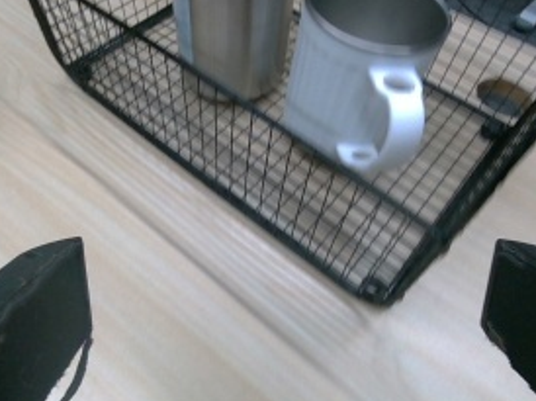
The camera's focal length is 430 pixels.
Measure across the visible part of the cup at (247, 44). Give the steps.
Real size ≈ 7.8 cm
Opposite edges: (180, 44), (286, 44)
Size in the image = 286 - 180 = 106 px
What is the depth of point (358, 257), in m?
0.285
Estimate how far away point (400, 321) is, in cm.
26.5
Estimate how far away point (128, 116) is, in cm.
33.6
